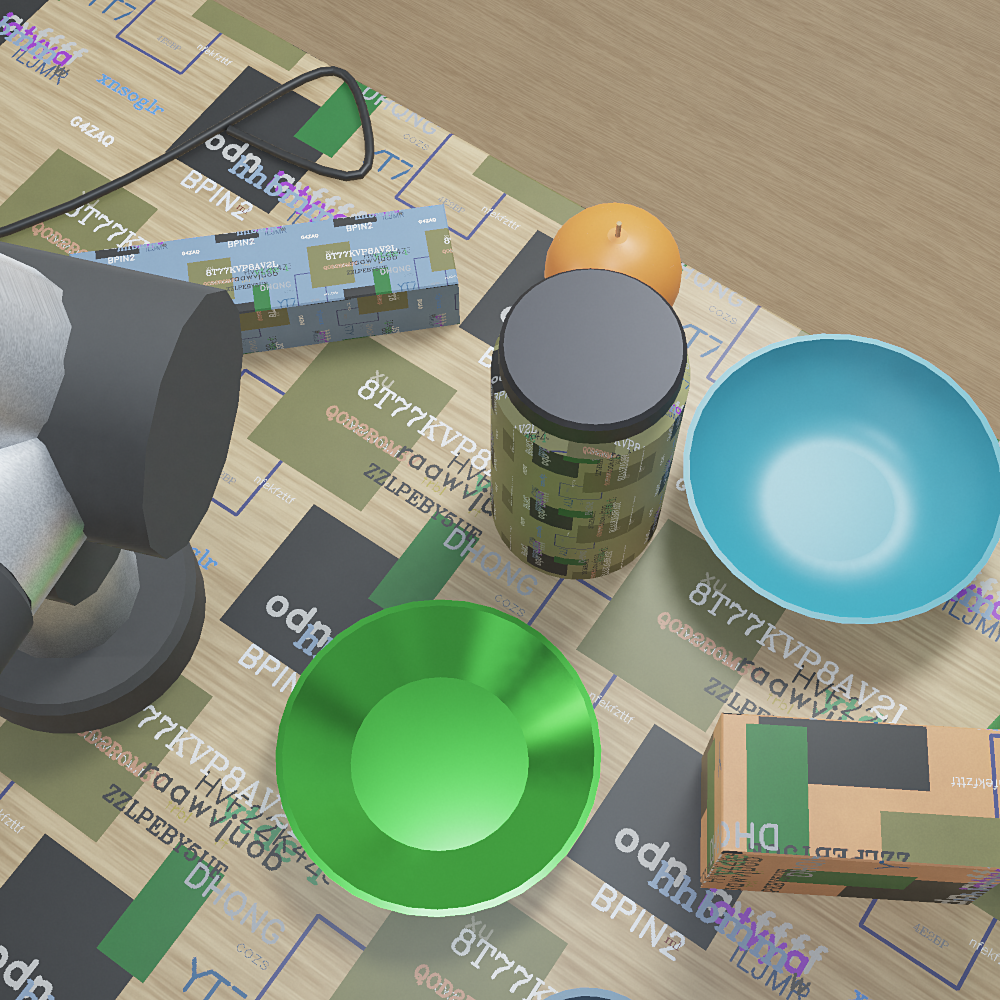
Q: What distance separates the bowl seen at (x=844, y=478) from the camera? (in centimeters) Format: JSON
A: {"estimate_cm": 76.8}
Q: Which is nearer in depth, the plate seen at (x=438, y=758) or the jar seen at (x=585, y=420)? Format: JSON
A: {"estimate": "jar"}
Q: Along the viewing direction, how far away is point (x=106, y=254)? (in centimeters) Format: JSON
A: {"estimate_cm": 78.0}
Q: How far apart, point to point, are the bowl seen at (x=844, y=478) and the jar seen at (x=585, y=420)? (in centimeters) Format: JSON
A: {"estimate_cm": 20.8}
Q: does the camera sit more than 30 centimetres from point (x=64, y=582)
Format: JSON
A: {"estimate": true}
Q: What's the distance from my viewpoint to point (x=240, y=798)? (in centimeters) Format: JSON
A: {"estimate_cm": 70.2}
